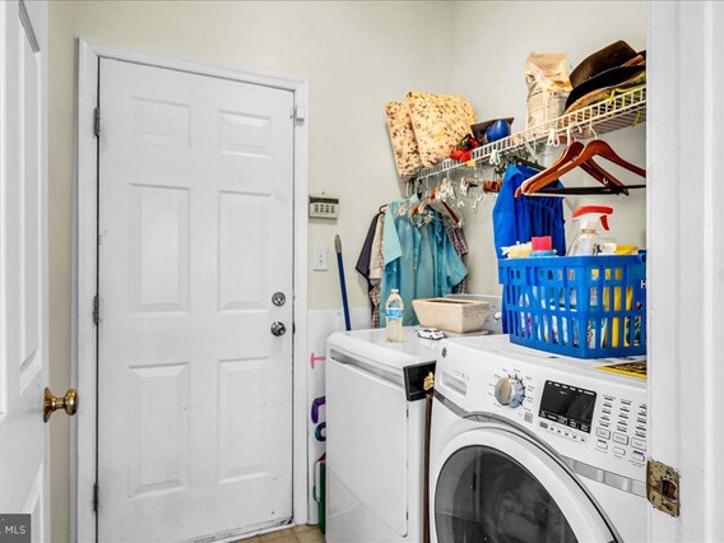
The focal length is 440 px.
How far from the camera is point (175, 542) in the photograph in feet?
5.92

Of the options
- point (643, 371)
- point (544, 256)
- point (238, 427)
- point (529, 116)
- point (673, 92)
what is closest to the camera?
point (673, 92)

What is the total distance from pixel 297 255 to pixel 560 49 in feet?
4.61

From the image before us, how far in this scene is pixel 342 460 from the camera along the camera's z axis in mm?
1701

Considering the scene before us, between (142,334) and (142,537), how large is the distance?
2.70ft

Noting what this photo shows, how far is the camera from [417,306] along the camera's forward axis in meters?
1.98

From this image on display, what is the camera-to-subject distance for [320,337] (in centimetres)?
209

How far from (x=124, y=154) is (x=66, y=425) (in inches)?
41.2

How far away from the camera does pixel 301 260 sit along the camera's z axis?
204 cm

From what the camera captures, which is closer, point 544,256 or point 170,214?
point 544,256

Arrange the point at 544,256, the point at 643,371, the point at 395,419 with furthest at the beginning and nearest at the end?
the point at 395,419
the point at 544,256
the point at 643,371

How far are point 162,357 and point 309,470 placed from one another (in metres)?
0.85

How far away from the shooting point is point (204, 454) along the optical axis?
1.86 m

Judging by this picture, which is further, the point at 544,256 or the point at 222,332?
the point at 222,332

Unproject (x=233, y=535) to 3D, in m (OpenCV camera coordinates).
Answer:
(-0.56, 1.16, 1.90)

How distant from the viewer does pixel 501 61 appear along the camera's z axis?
82.6 inches

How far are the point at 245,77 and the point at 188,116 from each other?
317 millimetres

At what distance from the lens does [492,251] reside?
2.13 metres

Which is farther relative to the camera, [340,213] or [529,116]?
[340,213]

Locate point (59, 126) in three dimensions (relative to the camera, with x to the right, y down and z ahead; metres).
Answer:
(-1.00, -0.48, 1.42)

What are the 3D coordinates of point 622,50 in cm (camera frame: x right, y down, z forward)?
(78, -66, 132)

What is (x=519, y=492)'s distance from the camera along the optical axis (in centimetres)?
93

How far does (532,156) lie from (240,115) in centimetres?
126
